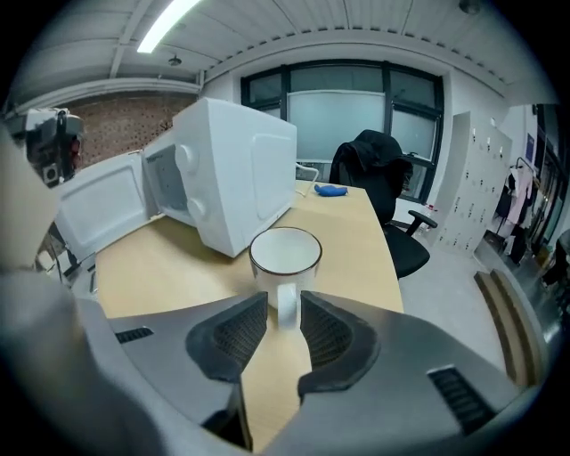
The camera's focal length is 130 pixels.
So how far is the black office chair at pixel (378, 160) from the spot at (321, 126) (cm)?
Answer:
~178 cm
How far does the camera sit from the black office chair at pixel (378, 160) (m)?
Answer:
~0.74 m
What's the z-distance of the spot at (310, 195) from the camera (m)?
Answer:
~0.58 m
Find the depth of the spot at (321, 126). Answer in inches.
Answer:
~78 in
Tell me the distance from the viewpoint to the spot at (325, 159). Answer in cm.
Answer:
~225 cm
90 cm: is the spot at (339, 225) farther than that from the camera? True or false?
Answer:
False
